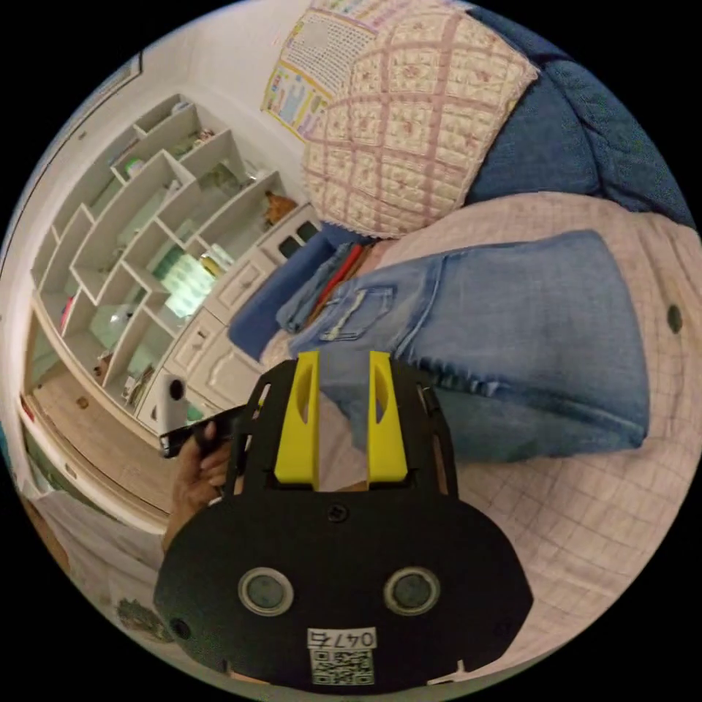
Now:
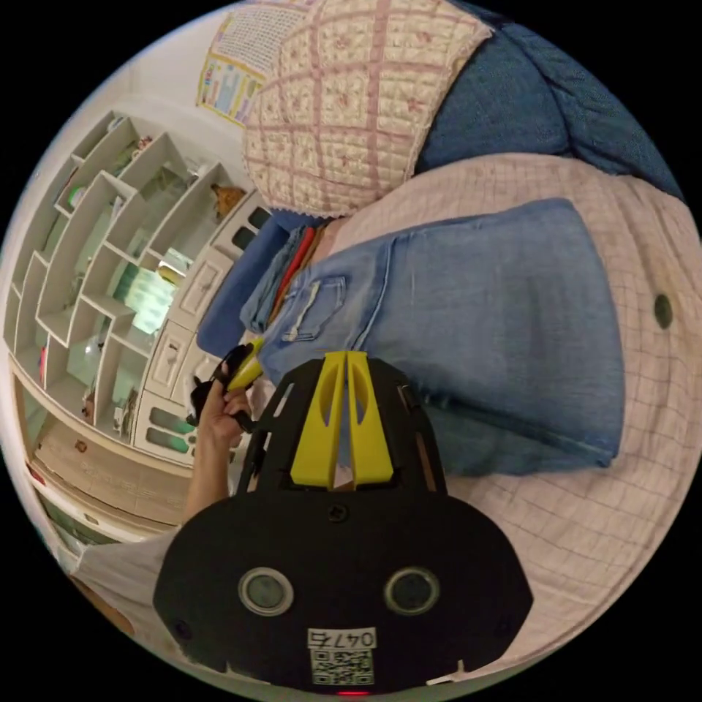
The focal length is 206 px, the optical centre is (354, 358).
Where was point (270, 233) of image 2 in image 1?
[317, 246]
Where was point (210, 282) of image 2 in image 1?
[250, 281]
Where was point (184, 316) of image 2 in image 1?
[219, 307]
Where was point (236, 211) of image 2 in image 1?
[286, 221]
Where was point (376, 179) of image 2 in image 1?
[428, 206]
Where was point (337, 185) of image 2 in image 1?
[391, 207]
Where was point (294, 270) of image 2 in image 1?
[337, 281]
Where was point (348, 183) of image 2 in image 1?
[401, 207]
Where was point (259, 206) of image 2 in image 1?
[309, 220]
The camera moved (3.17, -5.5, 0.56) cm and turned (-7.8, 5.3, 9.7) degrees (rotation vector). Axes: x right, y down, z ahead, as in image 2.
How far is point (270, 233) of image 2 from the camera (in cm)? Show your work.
In image 1: (317, 246)
Lens distortion: too large to triangulate
Depth ≈ 94.5 cm
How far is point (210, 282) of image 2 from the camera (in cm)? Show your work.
In image 1: (250, 281)
Lens distortion: too large to triangulate
Depth ≈ 115.7 cm
